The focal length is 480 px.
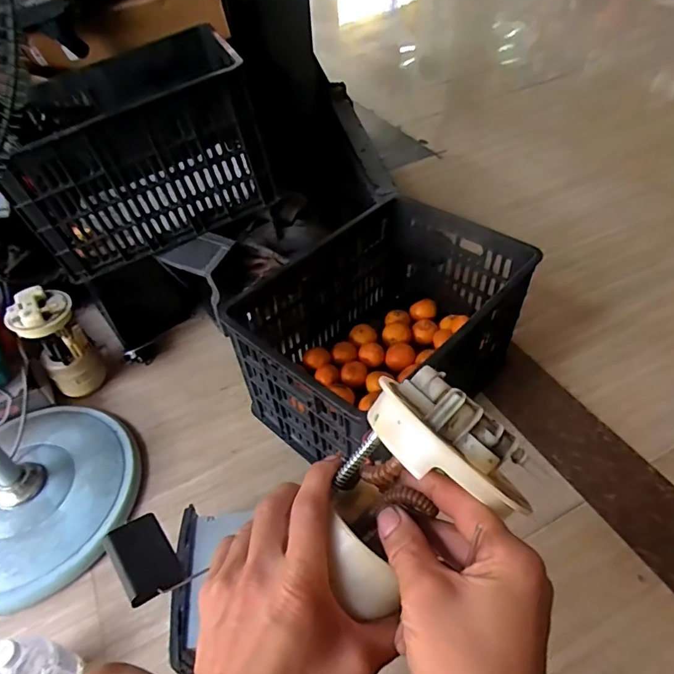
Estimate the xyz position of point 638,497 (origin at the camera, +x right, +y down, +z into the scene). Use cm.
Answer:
(51.2, 27.4, 82.9)

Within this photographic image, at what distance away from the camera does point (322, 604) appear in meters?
0.264

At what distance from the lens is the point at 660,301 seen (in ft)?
3.801

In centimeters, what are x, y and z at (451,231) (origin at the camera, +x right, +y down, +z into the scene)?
(22.6, -20.9, 97.2)

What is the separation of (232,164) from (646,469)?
94.4 cm

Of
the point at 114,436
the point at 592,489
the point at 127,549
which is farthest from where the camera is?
the point at 114,436

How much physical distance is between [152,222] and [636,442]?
1.010m

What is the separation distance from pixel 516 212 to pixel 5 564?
4.821ft

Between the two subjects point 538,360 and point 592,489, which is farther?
point 538,360

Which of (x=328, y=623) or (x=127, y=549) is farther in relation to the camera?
(x=127, y=549)

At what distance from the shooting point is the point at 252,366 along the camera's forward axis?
863mm

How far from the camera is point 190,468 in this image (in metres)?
0.904

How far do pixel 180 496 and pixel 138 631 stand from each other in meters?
0.224

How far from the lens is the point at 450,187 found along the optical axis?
5.029 ft

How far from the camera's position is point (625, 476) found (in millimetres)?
854

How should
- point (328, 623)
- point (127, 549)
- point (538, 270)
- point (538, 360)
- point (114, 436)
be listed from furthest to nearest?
point (538, 270)
point (538, 360)
point (114, 436)
point (127, 549)
point (328, 623)

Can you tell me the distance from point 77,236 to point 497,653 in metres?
0.960

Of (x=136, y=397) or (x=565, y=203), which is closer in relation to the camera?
(x=136, y=397)

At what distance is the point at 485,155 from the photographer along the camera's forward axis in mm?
1689

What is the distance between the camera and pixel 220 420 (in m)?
0.980

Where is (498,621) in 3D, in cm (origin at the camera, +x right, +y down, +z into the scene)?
(7.5, 13.3, 22.3)

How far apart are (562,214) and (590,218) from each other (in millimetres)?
74

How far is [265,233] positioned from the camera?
1051 millimetres
